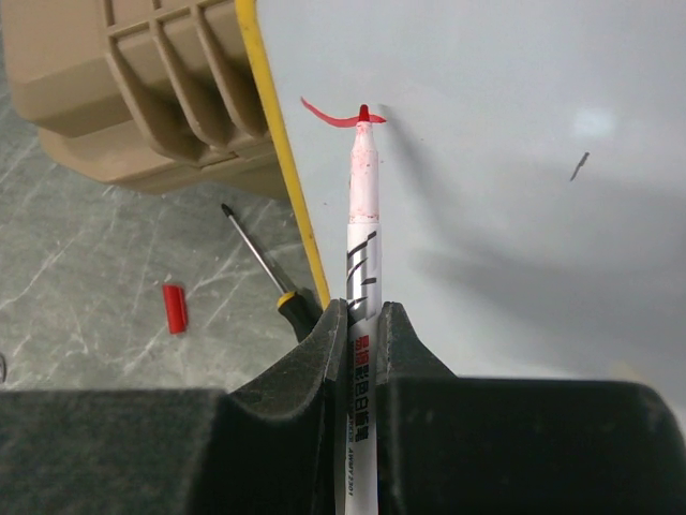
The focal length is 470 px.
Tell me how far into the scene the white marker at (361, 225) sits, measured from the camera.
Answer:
5.2 inches
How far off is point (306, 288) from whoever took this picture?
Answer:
14.7 inches
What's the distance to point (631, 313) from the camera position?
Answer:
6.7 inches
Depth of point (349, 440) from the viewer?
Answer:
4.7 inches
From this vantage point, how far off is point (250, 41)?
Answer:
5.5 inches
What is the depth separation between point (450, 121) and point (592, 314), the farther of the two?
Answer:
1.7 inches
